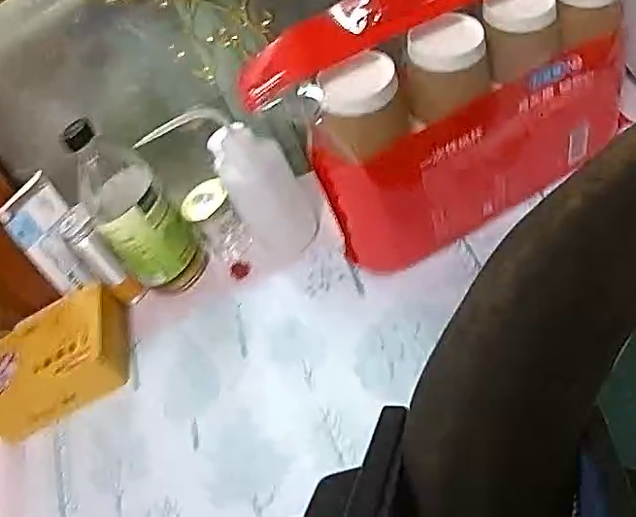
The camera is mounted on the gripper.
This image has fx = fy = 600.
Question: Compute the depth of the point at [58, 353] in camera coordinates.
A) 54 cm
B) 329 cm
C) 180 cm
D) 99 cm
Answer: A) 54 cm

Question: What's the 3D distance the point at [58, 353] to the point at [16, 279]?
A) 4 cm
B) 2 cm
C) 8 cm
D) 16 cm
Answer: D) 16 cm

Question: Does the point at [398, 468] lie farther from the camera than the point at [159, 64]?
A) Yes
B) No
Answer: B) No

